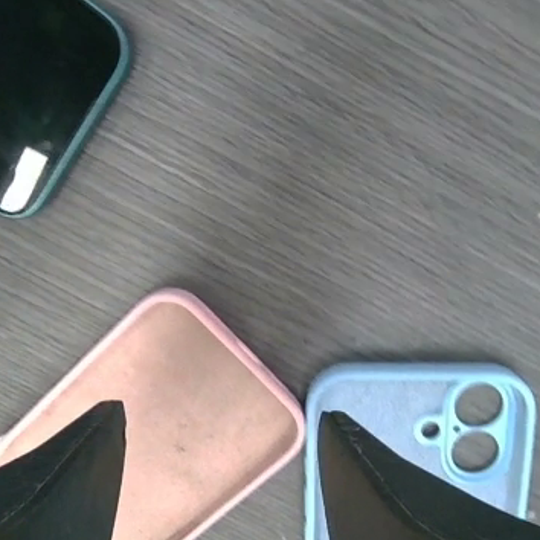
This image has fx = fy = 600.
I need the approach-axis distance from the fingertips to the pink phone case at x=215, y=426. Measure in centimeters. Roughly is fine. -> 4
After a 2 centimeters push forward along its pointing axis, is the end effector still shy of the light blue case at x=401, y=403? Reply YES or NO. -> YES
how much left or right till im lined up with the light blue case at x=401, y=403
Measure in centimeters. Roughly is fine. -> right by 6
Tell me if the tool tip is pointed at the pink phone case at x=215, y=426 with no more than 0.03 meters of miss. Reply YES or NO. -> NO
